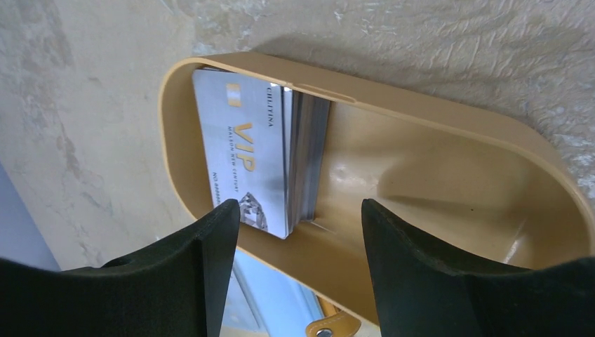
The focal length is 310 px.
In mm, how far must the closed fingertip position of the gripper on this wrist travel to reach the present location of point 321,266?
41

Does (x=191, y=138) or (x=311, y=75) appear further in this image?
(x=191, y=138)

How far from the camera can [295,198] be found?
0.529ft

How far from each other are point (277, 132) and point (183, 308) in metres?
0.084

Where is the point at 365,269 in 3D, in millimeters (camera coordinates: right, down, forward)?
(34, 53, 167)

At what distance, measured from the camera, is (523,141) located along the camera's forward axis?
0.291 ft

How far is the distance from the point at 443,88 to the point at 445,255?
3.06 inches

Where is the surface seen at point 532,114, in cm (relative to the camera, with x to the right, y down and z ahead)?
(8.8, -2.3, 11.5)

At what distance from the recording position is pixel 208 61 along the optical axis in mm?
130

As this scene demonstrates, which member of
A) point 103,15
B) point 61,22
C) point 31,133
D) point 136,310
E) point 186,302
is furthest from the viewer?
point 31,133

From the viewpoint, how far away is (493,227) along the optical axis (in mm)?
135

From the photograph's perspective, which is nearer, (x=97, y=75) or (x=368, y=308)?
(x=368, y=308)

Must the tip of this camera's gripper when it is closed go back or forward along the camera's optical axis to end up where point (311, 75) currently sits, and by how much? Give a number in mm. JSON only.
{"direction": "back", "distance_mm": 23}

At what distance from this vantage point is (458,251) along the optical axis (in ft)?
0.276

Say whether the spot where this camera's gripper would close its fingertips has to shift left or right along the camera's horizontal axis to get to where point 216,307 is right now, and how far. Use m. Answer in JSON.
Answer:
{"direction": "left", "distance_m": 0.030}

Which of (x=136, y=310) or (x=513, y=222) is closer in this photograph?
(x=136, y=310)

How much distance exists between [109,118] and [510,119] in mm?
302

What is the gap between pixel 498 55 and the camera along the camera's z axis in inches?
4.47

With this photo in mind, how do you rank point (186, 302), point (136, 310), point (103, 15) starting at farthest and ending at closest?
1. point (103, 15)
2. point (186, 302)
3. point (136, 310)

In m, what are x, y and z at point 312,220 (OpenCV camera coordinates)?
(0.006, 0.028, 0.188)

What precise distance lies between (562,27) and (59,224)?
0.618m

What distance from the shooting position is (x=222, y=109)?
0.153 meters

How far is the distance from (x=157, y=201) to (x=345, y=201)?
0.198 meters

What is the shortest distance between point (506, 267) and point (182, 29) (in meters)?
0.203

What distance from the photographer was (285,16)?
0.493 ft

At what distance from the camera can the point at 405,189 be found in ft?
0.495

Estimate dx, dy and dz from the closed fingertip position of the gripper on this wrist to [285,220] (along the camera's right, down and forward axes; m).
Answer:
(-0.008, 0.010, 0.012)
